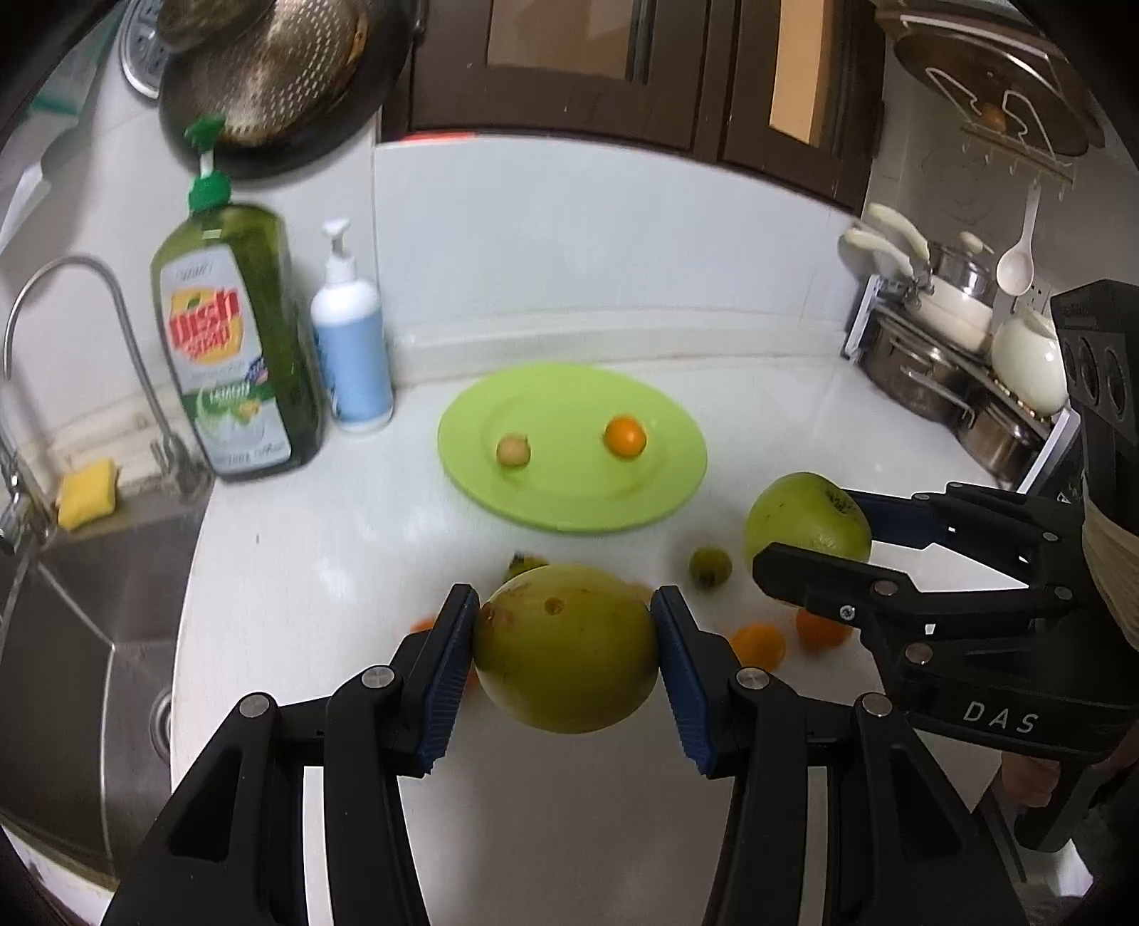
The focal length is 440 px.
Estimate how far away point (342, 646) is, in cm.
21.7
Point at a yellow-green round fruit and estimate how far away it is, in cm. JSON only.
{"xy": [563, 641], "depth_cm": 9.3}
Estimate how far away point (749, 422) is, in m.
0.433
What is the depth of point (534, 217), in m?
0.369
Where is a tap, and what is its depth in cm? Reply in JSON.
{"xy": [191, 480], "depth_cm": 30.0}
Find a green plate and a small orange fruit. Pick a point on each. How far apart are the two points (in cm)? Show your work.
Green plate: at (571, 484), depth ≈ 32.8 cm
Small orange fruit: at (626, 439), depth ≈ 34.2 cm
Offset across the image ≈ 5.6 cm
Depth offset = 34.2 - 32.8 = 1.4 cm
Distance = sqrt(offset across the image^2 + depth offset^2) = sqrt(5.6^2 + 1.4^2) = 5.8 cm
